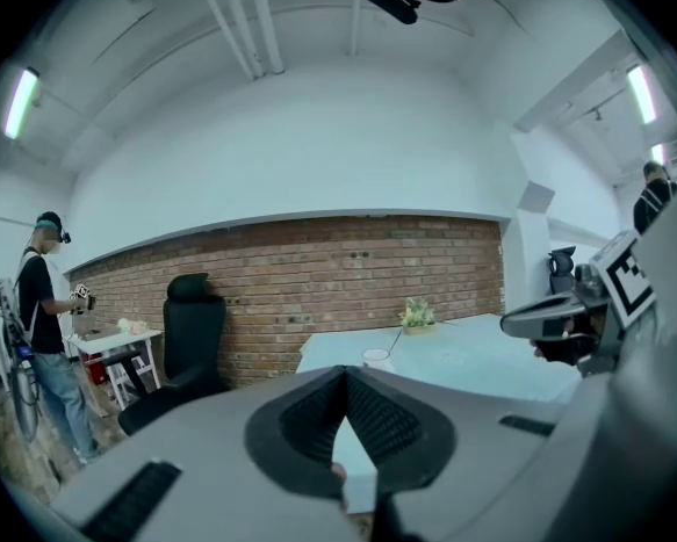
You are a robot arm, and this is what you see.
Which of these is closer to the viewer: the spot at pixel (404, 298) or the spot at pixel (413, 390)?
the spot at pixel (413, 390)
Is the separation between the spot at pixel (477, 240) and the camera under 2000 mm? Yes or no?
yes
What distance separates the spot at pixel (391, 269) from the camera?
about 1003 mm
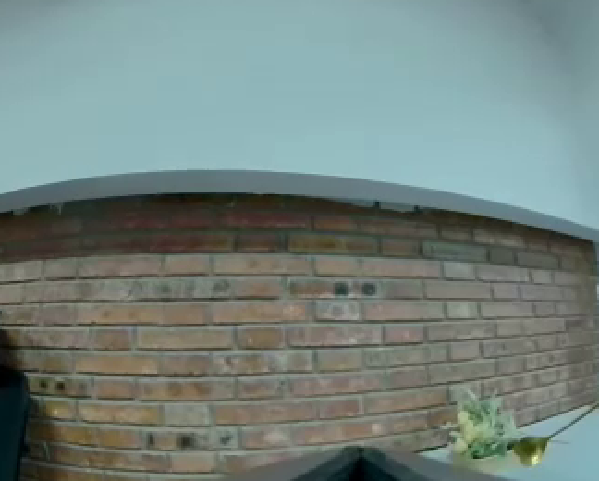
Is the separation between the spot at pixel (278, 385) and the camera under 1100 mm? Yes or no?
yes
What distance separates the spot at pixel (206, 382) from the camera?
about 584 mm
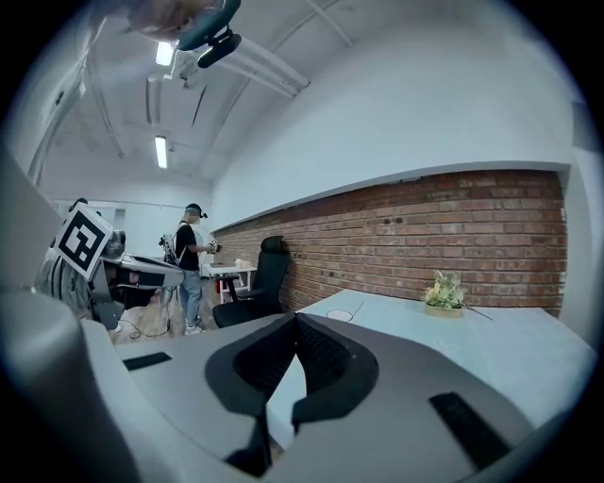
Is the separation between the spot at pixel (233, 187) and the camera under 990 mm? Yes or no?
no
What distance separates the spot at pixel (376, 261) from the camera?
about 800 mm
